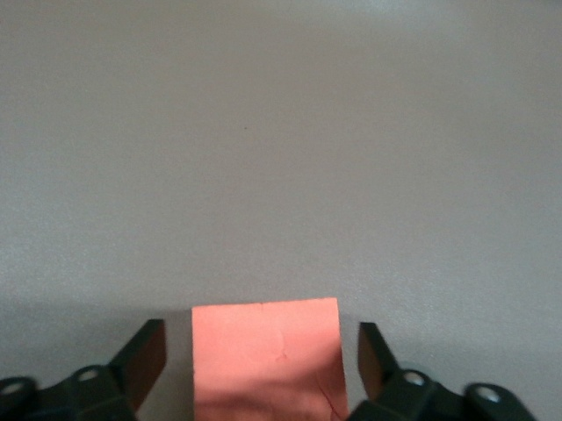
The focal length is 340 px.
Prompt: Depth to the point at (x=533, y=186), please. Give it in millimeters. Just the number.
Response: 247

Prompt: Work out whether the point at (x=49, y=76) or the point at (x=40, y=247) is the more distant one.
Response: point at (x=49, y=76)

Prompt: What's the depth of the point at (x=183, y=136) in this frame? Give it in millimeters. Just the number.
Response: 208

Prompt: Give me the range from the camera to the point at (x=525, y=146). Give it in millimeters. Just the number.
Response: 256

